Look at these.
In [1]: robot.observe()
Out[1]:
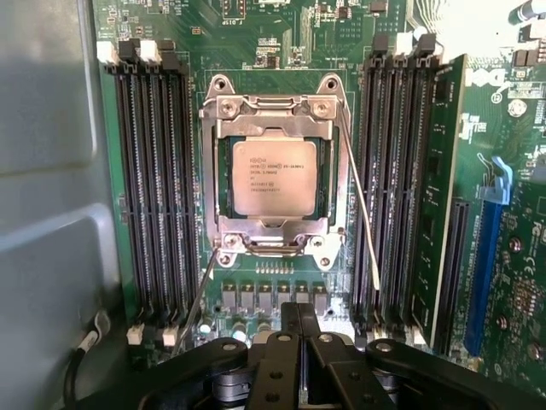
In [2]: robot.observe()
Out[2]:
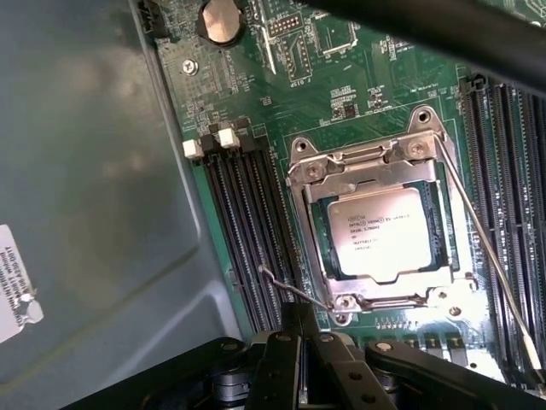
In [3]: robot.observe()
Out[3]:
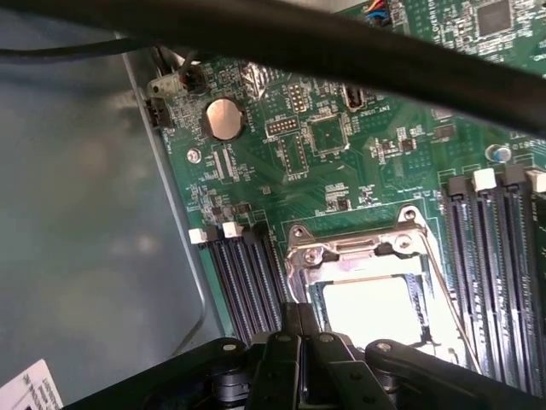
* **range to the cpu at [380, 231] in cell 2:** 0.157m.
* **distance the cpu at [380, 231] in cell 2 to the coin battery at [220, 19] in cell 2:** 0.124m.
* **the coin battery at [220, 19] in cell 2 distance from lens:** 0.156m.
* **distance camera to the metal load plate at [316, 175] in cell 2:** 0.160m.
